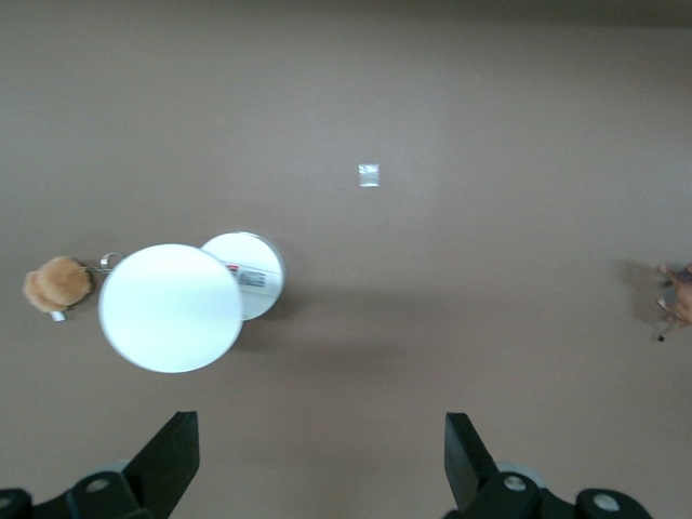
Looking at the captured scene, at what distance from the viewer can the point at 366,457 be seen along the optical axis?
621 millimetres

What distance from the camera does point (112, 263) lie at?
0.577m

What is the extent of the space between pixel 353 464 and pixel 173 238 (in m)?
0.418

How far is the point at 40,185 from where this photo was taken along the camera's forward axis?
56.2 centimetres

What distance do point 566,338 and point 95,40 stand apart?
0.763 metres

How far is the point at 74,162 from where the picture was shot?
559 millimetres

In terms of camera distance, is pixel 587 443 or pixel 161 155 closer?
pixel 161 155

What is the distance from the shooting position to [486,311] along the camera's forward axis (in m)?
0.600

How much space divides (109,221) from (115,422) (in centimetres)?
29.1

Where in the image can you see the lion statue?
(678, 302)

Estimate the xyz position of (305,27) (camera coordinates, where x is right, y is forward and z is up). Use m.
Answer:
(-0.058, 0.546, 0.310)

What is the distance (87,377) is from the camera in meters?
0.596

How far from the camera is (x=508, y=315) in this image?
0.601 meters

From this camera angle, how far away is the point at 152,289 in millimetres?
359

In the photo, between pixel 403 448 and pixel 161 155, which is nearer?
pixel 161 155

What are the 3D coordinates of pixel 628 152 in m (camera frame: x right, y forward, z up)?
(0.388, 0.577, 0.155)

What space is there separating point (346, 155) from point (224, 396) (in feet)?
1.260
